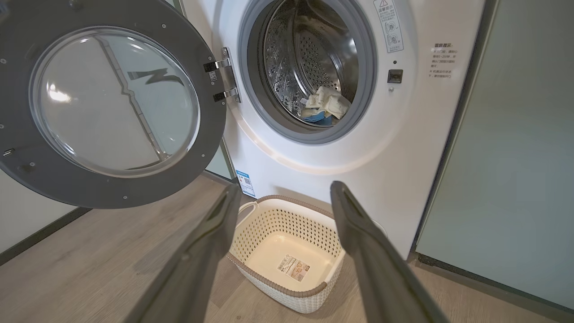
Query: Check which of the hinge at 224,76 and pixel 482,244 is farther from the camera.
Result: The hinge at 224,76
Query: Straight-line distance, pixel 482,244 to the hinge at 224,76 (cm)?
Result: 68.4 cm
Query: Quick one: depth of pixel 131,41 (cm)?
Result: 41.5 cm
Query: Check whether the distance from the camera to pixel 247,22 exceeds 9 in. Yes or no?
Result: Yes
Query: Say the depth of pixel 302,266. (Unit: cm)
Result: 61.6 cm
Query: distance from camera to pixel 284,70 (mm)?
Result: 727 mm
